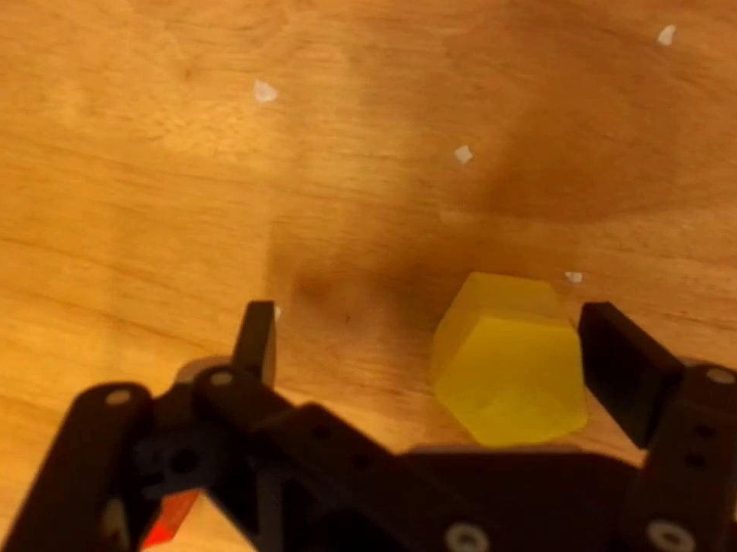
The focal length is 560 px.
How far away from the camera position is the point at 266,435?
8.9cm

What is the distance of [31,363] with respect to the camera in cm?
21.0

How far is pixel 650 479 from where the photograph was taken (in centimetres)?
8.1

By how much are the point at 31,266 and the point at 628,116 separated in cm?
20.0

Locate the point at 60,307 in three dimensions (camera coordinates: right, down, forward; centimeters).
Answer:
(-11.4, 1.2, 20.0)

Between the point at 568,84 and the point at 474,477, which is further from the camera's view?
the point at 568,84

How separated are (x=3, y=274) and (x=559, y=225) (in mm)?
193

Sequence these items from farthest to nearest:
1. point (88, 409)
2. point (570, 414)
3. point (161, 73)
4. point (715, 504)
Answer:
point (161, 73)
point (570, 414)
point (88, 409)
point (715, 504)

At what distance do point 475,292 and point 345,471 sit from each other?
8.8 cm

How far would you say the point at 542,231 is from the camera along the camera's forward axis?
17.0 cm

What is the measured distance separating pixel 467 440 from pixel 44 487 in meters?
0.143

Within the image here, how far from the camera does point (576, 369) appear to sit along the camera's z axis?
142mm

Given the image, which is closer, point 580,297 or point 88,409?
point 88,409

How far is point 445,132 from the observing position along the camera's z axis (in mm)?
165

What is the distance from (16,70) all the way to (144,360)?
106 mm

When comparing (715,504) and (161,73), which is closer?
(715,504)

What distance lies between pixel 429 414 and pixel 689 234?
0.095 meters

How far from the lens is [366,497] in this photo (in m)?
0.076

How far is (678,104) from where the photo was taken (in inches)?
6.14

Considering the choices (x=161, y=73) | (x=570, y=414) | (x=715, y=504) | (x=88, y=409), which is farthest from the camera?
(x=161, y=73)

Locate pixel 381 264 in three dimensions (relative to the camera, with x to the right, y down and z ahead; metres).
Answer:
(0.004, -0.004, 0.180)

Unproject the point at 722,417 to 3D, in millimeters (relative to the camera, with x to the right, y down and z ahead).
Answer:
(59, 24, 99)

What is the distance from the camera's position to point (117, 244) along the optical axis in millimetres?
190
